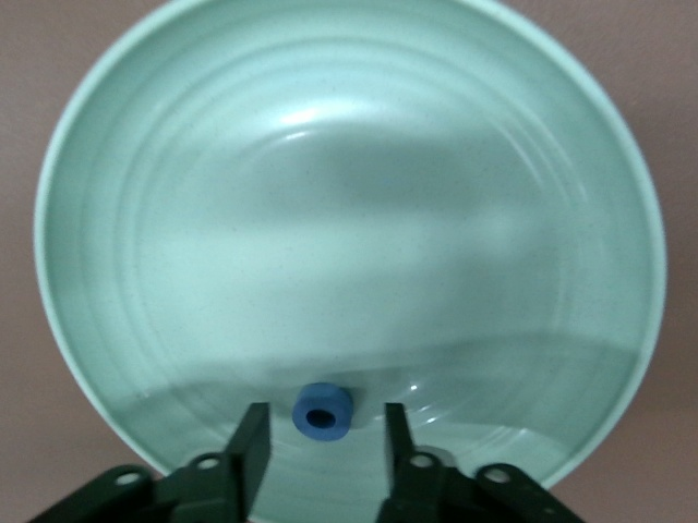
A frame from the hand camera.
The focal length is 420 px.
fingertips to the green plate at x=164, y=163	left 52 mm, up 98 mm and back 16 mm
